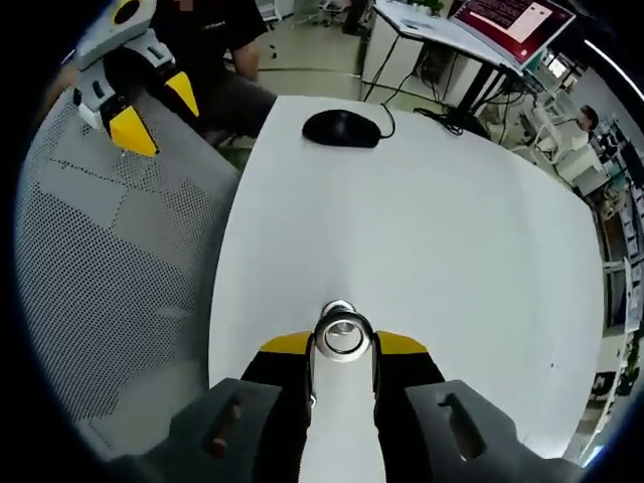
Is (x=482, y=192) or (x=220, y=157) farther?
(x=482, y=192)

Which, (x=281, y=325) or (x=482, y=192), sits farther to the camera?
(x=482, y=192)

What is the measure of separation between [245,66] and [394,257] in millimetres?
832

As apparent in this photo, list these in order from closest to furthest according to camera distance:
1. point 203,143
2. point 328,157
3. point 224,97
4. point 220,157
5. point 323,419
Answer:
point 323,419 → point 203,143 → point 220,157 → point 328,157 → point 224,97

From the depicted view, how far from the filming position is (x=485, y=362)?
0.205 meters

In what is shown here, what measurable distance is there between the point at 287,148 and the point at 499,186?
1.228 feet

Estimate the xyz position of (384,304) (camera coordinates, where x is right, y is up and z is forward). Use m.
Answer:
(0.052, -0.071, 0.223)

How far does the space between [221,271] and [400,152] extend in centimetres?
29.5

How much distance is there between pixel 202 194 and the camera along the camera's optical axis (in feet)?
0.722

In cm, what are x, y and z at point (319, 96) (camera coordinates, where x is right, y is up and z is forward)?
(-14.4, 116.8, 145.1)

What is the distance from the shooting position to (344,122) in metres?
0.268

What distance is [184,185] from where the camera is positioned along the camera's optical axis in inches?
7.57

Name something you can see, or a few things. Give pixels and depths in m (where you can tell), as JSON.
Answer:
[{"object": "grey mesh chair", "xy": [111, 263]}, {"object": "washer", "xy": [325, 338], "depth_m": 0.124}]

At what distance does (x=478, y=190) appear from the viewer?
290 mm

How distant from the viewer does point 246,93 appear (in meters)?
0.502

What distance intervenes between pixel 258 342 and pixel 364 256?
15.3 cm

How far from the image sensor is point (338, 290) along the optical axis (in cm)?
22.4

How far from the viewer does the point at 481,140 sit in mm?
341
